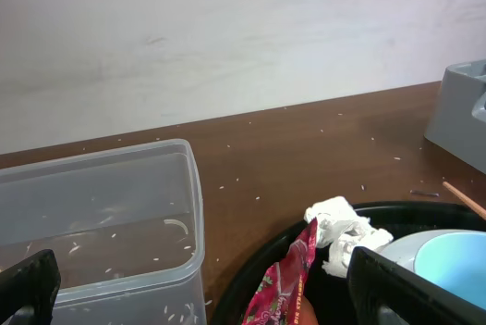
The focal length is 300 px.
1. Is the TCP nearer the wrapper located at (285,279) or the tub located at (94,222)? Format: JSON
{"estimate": "wrapper"}
